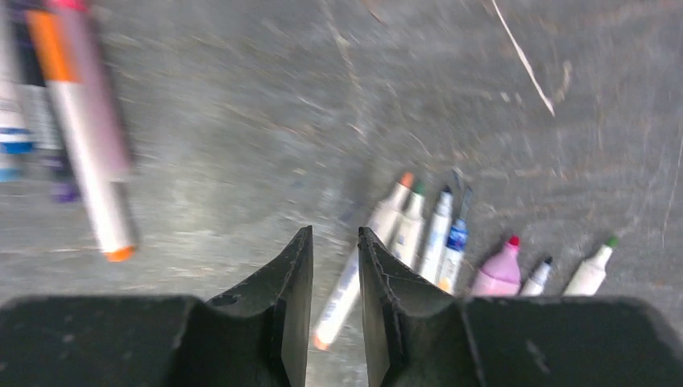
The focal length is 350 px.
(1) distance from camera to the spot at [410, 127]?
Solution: The camera is 18.2 centimetres from the spot at [410, 127].
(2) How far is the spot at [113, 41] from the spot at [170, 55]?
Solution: Just about 2.7 centimetres.
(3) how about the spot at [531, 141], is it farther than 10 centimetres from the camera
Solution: Yes.
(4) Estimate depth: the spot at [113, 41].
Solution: Around 16.7 centimetres.
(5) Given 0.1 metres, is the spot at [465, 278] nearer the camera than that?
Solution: No.
